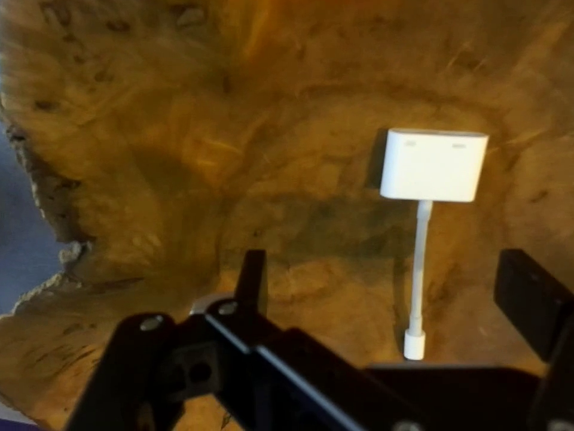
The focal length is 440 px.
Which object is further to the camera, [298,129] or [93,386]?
[298,129]

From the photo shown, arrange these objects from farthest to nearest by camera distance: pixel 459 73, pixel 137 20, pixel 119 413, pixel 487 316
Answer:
pixel 487 316
pixel 459 73
pixel 137 20
pixel 119 413

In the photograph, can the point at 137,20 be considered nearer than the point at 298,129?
Yes

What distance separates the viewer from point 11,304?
231 millimetres

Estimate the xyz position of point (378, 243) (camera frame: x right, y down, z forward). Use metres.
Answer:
(0.042, 0.013, 0.198)

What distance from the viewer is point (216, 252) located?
195 millimetres

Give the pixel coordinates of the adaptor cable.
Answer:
[421, 240]

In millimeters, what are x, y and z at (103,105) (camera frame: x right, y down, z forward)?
(-59, -35, 142)

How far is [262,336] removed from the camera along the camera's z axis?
10.0 cm

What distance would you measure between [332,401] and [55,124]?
118 millimetres

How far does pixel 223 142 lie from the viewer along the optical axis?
0.560 feet

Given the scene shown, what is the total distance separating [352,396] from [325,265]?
12.7 cm

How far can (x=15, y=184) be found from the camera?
0.657ft

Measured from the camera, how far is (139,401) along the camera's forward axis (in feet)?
0.28

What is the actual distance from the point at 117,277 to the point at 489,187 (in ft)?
0.50

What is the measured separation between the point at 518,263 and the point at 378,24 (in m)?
0.09

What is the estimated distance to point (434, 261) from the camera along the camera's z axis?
0.20 metres

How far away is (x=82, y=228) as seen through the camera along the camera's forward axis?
0.15 m
